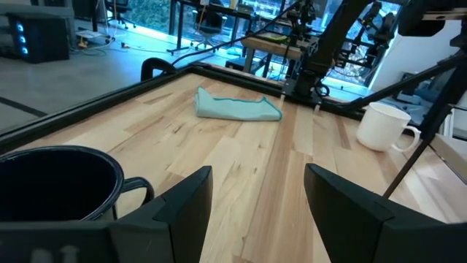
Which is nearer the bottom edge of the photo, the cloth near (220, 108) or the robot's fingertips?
The robot's fingertips.

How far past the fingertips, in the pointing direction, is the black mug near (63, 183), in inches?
About 3.4 in.

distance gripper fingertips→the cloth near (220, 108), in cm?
About 43.1 cm.

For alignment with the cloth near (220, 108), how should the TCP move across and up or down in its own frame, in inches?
1.9 in left, 2.8 in down.

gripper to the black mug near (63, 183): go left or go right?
Left.

